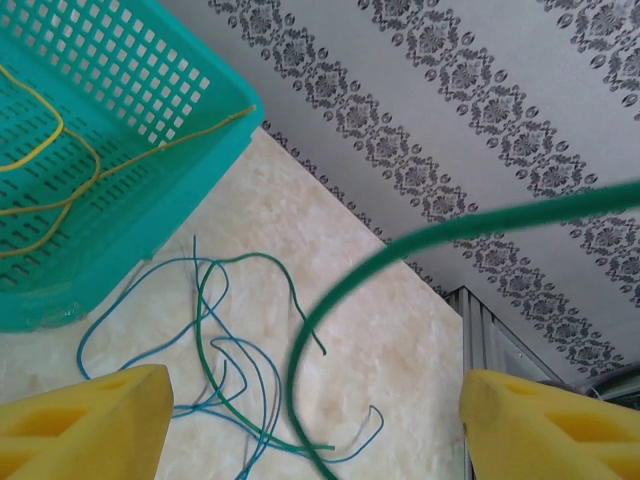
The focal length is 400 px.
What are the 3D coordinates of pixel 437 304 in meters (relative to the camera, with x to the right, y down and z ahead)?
(0.174, 0.086, 0.550)

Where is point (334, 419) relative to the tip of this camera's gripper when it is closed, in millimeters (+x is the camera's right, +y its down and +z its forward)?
(17, 113, 234)

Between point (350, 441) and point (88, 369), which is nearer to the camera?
point (88, 369)

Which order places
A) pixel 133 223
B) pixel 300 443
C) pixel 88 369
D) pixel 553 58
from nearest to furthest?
pixel 133 223, pixel 88 369, pixel 300 443, pixel 553 58

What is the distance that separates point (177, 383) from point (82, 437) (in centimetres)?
21.7

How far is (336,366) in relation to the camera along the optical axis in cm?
36.3

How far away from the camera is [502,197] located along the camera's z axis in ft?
1.78

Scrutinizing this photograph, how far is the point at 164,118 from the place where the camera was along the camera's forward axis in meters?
0.33

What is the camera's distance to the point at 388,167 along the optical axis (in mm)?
568

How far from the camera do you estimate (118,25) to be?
0.31 meters

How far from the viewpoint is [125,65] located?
0.32 m

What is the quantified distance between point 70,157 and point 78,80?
0.251ft

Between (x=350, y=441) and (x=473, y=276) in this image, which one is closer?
(x=350, y=441)

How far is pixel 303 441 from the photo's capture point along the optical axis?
296 mm

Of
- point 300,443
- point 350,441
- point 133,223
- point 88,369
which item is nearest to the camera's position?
point 133,223

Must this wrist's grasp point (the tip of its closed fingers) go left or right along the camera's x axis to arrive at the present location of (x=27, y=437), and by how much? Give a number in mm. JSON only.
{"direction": "left", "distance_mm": 46}

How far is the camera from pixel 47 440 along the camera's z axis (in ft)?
0.20

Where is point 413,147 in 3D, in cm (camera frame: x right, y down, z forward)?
(13.8, -13.2, 54.2)

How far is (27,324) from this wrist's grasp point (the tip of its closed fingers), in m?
0.11

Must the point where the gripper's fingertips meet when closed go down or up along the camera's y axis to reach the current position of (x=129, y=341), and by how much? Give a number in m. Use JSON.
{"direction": "down", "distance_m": 0.030}

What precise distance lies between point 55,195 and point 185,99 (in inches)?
4.90

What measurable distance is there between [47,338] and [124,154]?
168mm

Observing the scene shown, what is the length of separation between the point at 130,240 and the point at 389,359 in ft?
1.04

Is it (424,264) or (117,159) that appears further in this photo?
(424,264)

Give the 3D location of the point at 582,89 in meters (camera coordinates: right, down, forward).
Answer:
(0.311, -0.178, 0.449)

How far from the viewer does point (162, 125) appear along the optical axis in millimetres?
338

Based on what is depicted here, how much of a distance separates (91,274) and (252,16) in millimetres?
473
